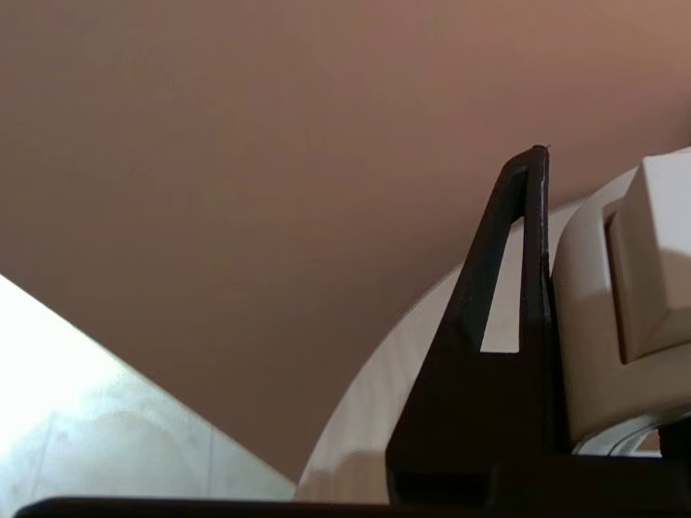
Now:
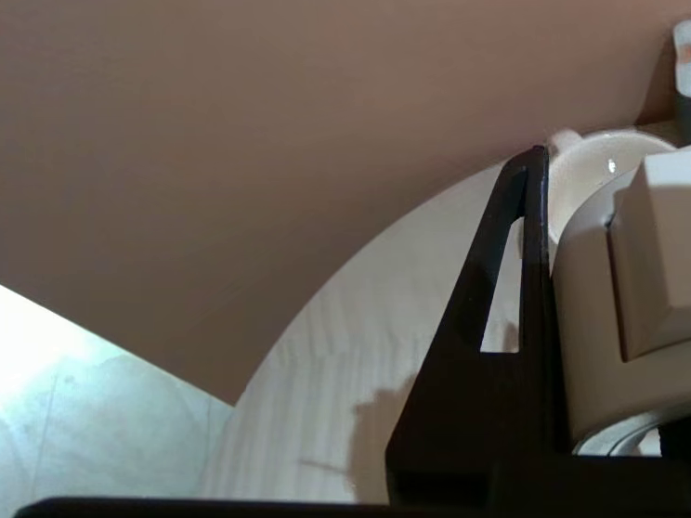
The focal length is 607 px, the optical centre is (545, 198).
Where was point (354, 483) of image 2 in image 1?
hidden
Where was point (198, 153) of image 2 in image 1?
[285, 201]
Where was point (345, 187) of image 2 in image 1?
[410, 234]
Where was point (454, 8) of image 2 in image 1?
[533, 72]
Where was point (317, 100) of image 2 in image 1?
[400, 153]
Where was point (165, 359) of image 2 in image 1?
[205, 407]
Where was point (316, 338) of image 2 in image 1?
[393, 376]
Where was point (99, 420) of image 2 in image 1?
[95, 481]
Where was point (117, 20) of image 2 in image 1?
[243, 80]
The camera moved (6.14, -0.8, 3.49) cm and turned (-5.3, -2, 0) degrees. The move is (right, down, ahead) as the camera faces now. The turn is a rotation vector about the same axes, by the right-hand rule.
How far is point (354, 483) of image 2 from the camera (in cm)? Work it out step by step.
In image 1: hidden, so can't triangulate
Depth by eye ~ 36.7 cm
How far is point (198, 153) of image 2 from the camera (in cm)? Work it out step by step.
In image 1: (285, 201)
Lens distortion: small
Corrected for the turn = (285, 201) rotated by (5.3, 2, 0) degrees = (309, 145)
Shift in x = 309 - 198 = 111 px
Pixels from centre = 309 - 545 = -236 px
Depth = (focal length * move right - pixels from centre * move ahead) / shift = (607 * 6.14 - (-236) * 3.49) / 111 = (3726.98 - (-823.64)) / 111 = 4550.62 / 111 = 41.0 cm
